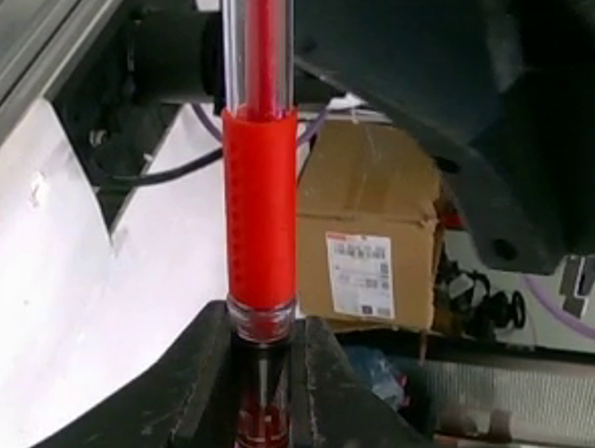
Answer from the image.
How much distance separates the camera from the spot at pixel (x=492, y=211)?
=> 190 mm
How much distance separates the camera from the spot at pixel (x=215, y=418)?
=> 107 mm
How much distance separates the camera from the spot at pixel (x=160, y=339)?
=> 634 mm
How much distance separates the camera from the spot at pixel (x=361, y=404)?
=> 94 mm
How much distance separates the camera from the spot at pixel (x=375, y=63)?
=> 147 mm
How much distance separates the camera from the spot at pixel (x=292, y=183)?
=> 116 mm
